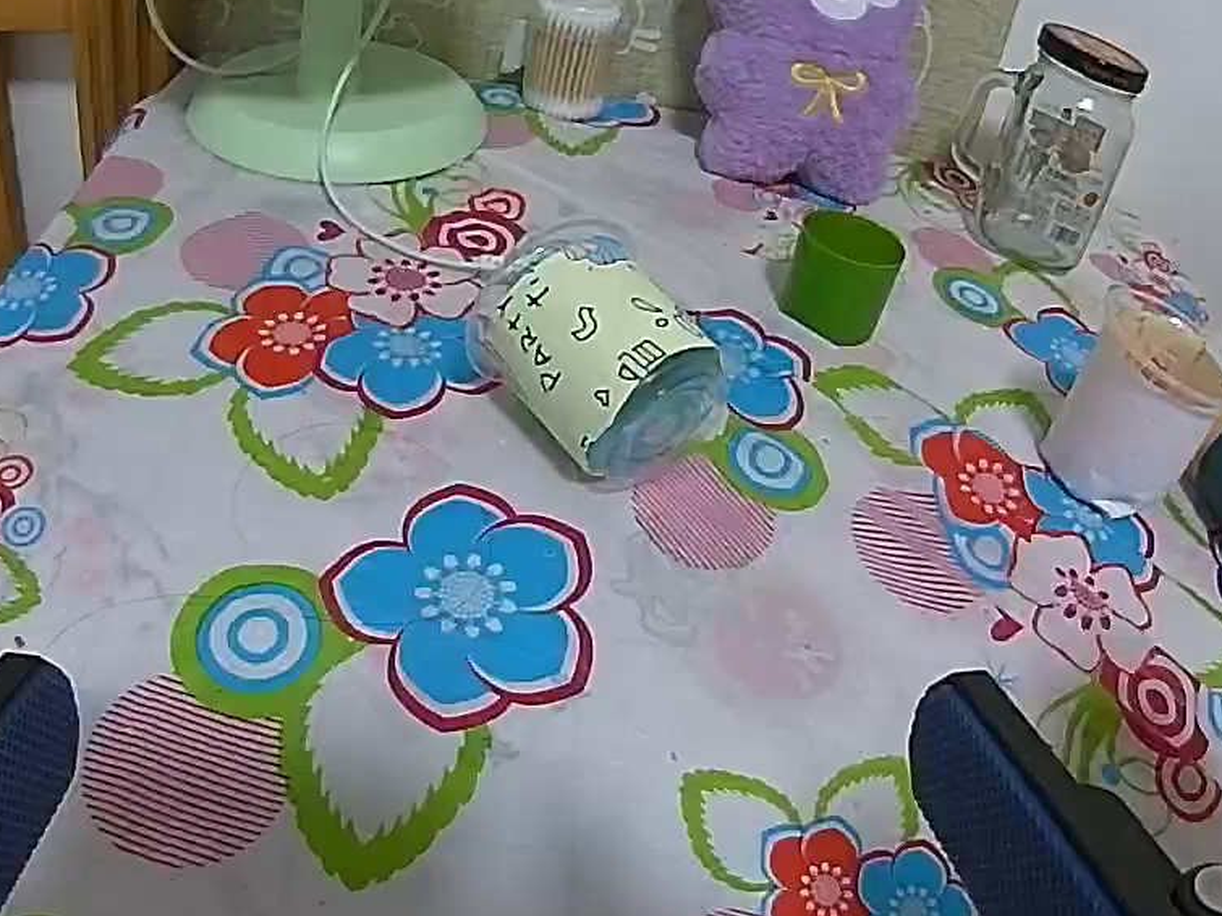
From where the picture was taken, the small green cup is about 0.43 m away.
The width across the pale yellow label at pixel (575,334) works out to 0.06 m.
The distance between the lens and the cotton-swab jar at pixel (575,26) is 0.58 m.
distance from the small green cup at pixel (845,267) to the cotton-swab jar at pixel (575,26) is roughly 0.25 m
